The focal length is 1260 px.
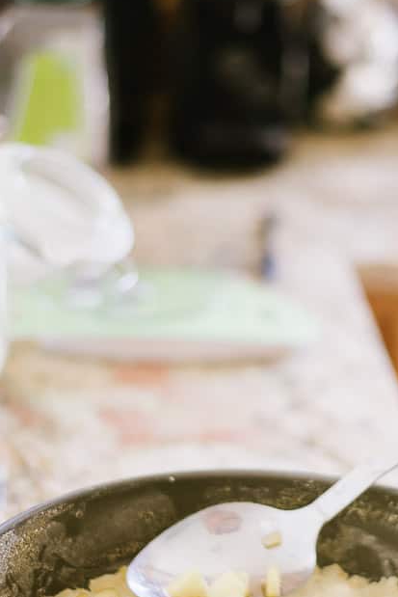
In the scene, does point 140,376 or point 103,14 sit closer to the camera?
point 140,376

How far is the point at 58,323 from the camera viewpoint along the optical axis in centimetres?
147

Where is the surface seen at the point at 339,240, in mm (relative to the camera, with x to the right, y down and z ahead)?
(202, -83, 1822)

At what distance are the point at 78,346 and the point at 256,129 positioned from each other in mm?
844

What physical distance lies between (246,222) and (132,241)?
0.36m

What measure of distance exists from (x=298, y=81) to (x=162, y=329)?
3.57 feet

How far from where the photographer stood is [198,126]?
7.12ft

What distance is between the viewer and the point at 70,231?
1.35 m

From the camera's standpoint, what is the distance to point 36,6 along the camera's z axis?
2022 mm

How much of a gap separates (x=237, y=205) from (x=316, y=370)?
64 centimetres

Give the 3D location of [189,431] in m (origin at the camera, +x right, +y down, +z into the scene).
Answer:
(-0.01, 0.13, 1.24)

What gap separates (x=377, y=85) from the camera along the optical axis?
238 cm

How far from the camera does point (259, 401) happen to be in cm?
132

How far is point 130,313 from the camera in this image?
1504mm

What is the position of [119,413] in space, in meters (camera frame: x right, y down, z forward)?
(-0.08, 0.12, 1.28)

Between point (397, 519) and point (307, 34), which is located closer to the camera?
point (397, 519)

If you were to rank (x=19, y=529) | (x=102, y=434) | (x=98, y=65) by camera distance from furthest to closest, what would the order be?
(x=98, y=65)
(x=102, y=434)
(x=19, y=529)

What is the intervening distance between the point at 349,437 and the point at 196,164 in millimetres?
1069

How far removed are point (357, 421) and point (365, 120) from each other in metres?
1.27

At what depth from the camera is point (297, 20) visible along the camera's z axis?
2.41 metres

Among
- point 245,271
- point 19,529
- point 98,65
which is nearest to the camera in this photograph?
point 19,529

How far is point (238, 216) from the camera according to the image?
194cm

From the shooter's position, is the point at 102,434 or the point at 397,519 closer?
the point at 397,519
